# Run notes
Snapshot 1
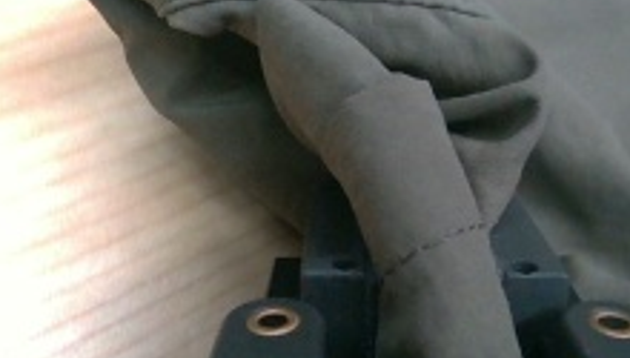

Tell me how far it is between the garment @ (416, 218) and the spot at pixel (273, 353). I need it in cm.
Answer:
2.4 centimetres
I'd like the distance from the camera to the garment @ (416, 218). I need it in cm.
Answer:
7.6 centimetres
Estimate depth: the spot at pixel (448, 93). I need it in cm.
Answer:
9.4 centimetres
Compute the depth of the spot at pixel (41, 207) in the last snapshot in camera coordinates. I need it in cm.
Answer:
11.7 centimetres
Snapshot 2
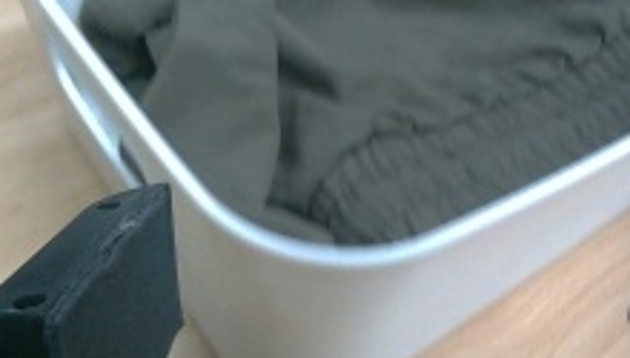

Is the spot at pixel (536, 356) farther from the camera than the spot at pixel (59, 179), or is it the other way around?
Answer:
The spot at pixel (59, 179)
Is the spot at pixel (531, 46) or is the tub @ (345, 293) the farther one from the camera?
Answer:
The spot at pixel (531, 46)
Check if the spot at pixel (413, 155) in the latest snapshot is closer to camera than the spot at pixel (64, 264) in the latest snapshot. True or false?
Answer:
False
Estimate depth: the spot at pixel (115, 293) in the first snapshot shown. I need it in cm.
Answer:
11.0 centimetres
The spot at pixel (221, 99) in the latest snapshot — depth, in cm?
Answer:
17.8 centimetres
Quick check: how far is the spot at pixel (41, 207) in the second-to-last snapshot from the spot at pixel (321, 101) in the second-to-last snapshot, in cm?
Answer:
6.4 centimetres
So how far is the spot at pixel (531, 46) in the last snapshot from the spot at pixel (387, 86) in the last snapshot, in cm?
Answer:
7.9 centimetres
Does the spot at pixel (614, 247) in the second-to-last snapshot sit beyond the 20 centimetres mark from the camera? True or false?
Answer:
False
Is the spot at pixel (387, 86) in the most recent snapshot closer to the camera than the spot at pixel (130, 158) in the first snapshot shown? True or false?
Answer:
False
